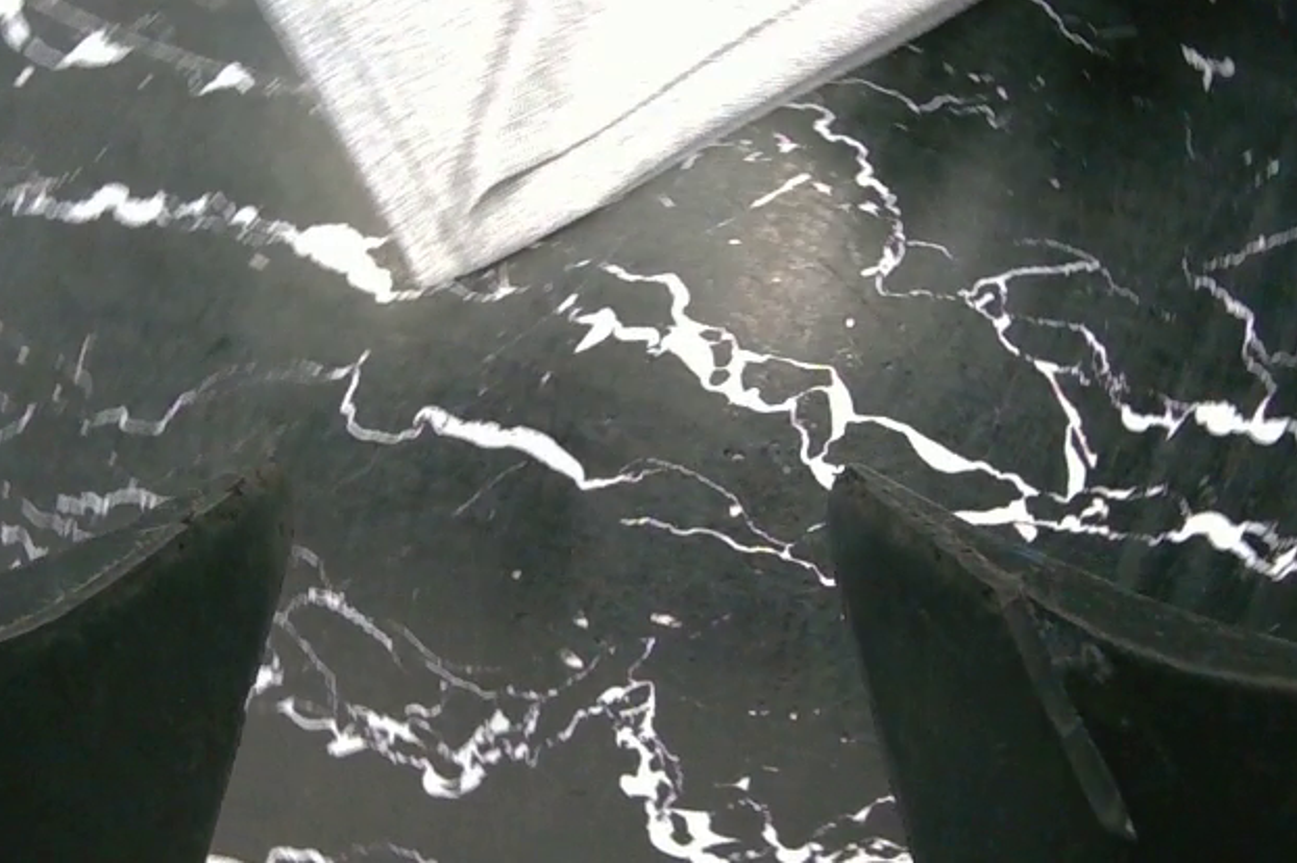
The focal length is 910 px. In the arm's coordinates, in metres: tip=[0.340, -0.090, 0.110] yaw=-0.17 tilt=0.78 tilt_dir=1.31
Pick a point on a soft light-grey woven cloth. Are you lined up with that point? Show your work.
Soft light-grey woven cloth: at (547, 17)
Where the gripper would land if lowered straight down: (530, 399)
Gap right in the picture ≈ 0.004 m
Gap up in the picture ≈ 0.099 m
Picture right, in the arm's axes = (cos(yaw), sin(yaw)) = (cos(-0.17), sin(-0.17)) = (0.986, -0.169)
Picture up, in the arm's axes = (-sin(yaw), cos(yaw)) = (0.169, 0.986)
Move = gap right × picture right + gap up × picture up = 0.004 × (0.986, -0.169) + 0.099 × (0.169, 0.986) = (0.021, 0.097) m
Goal = tip + move = (0.340, -0.090) + (0.021, 0.097) = (0.361, 0.007) m
Length of the move = √(0.021² + 0.097²) = 0.099 m
Lined up (within 0.02 m)? 0.099 ≥ 0.02, so no
